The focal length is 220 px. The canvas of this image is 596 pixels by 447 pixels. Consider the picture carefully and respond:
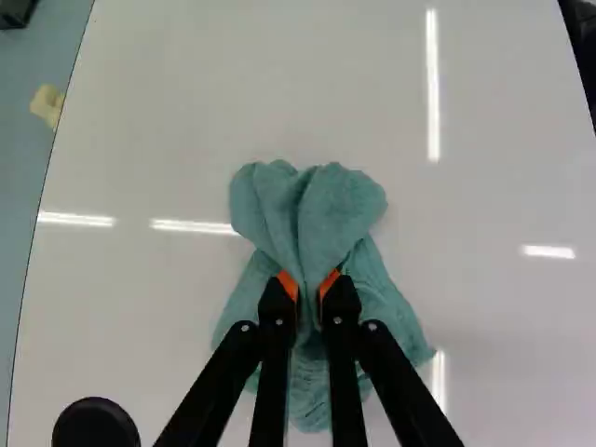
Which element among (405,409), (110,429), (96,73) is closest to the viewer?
(405,409)

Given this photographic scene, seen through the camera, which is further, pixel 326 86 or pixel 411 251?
pixel 326 86

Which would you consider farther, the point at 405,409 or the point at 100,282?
the point at 100,282

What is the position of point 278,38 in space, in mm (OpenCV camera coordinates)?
(-31, -221, 250)

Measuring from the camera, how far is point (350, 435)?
0.255 ft

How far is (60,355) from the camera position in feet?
0.65

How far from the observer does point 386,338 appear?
11.6 cm

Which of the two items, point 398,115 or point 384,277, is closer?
point 384,277

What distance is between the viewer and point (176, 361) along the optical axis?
0.644 ft

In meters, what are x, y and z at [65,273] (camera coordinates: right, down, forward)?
(-0.234, 0.040, 0.210)

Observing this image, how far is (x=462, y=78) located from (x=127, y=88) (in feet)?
1.22

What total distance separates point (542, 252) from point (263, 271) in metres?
0.27

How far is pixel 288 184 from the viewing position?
0.20m

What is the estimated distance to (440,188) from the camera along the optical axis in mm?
222

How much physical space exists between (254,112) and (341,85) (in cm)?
9.9

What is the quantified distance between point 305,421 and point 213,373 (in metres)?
0.13

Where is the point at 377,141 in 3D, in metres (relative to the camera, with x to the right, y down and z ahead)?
(0.074, -0.095, 0.231)

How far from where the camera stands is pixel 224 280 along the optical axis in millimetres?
208

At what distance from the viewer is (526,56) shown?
246mm

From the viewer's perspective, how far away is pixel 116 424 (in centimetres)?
18.7

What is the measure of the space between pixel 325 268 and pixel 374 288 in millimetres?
54

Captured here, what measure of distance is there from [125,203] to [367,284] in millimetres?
247

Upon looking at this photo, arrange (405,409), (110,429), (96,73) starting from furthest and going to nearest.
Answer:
(96,73) > (110,429) > (405,409)
